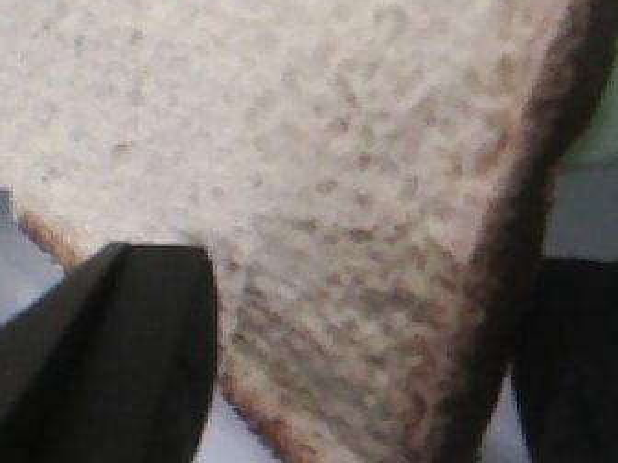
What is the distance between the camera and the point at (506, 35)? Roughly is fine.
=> ~9 centimeters
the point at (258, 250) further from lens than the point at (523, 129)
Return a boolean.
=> true
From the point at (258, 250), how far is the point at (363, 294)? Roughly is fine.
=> ~2 centimeters
